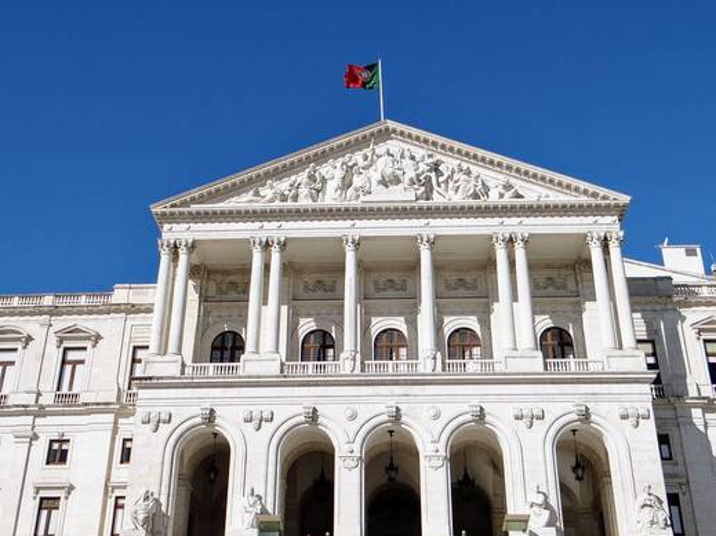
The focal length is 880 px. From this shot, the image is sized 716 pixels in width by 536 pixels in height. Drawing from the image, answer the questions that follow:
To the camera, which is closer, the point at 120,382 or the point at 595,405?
the point at 595,405

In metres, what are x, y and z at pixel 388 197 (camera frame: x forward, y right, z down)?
(41.98, 1.45, -3.35)

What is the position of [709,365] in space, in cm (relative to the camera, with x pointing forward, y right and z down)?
(4354, 1760, 490)

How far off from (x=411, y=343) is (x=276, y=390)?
7.76 m

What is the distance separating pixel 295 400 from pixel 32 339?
16.8m

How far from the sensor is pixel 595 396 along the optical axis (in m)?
36.9

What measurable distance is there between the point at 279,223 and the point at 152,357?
8.44m

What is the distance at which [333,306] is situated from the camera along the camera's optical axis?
43.5 meters

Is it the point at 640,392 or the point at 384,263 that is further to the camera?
the point at 384,263

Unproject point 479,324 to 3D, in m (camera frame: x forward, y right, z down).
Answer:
(42.68, 5.89, 2.74)

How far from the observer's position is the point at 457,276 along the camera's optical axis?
4382 centimetres

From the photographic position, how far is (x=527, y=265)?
4142cm

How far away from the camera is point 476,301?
43.0 metres

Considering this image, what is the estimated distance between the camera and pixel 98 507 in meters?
41.6

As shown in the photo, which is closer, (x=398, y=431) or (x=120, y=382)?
(x=398, y=431)

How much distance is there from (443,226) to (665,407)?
1379 centimetres

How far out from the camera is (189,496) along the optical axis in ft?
129

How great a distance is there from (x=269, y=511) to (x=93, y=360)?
15.3 m

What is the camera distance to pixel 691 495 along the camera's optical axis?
1569 inches

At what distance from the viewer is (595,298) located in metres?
42.5

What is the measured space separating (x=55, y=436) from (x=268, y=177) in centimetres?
1622
